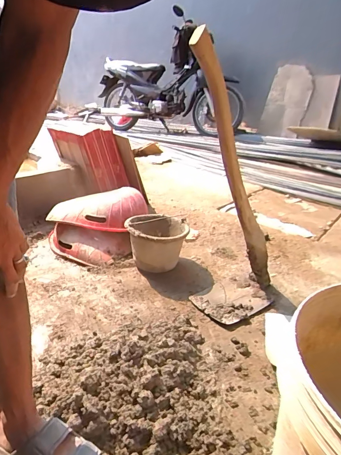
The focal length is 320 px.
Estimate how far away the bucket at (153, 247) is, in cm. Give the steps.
Opposite edges: (126, 227), (189, 228)
True size ≈ 23.2 cm
Apparent size = sqrt((189 - 126)^2 + (228 - 227)^2) = 63 px
Depth = focal length * true size / apparent size = 320 * 23.2 / 63 = 117.8 cm
